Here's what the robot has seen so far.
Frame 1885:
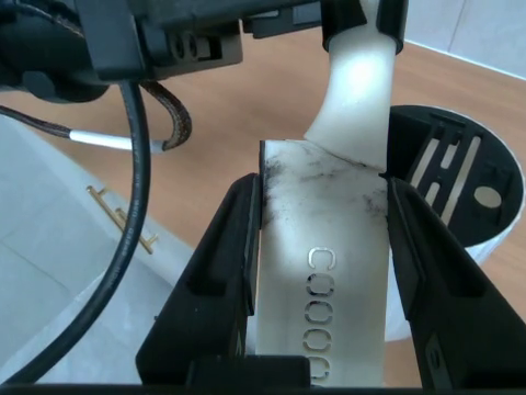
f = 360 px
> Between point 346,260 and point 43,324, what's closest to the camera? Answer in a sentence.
When point 346,260 and point 43,324 are compared by distance to the camera, the closer is point 346,260.
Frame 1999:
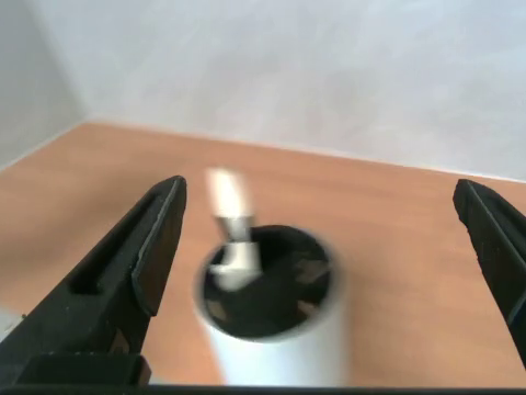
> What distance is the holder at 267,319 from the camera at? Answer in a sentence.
Along the camera's viewing axis, the holder at 267,319 is 34.5 cm out.
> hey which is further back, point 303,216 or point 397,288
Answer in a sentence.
Measured from the camera, the farther of point 303,216 and point 397,288 is point 303,216.
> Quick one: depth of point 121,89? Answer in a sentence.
Point 121,89 is at a depth of 105.8 cm.
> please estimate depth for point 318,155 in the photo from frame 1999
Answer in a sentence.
The camera sees point 318,155 in the photo from frame 1999 at a depth of 90.4 cm.
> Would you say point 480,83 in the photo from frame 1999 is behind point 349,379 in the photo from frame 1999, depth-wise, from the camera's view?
yes
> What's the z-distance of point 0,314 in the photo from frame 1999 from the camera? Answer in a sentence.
From the lens, point 0,314 in the photo from frame 1999 is about 67.1 cm away.
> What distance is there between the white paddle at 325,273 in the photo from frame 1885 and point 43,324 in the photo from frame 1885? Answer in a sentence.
The distance of the white paddle at 325,273 in the photo from frame 1885 from point 43,324 in the photo from frame 1885 is about 137.2 cm.
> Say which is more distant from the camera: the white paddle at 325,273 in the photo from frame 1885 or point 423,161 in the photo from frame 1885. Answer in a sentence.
Of the white paddle at 325,273 in the photo from frame 1885 and point 423,161 in the photo from frame 1885, the one with the larger depth is point 423,161 in the photo from frame 1885.
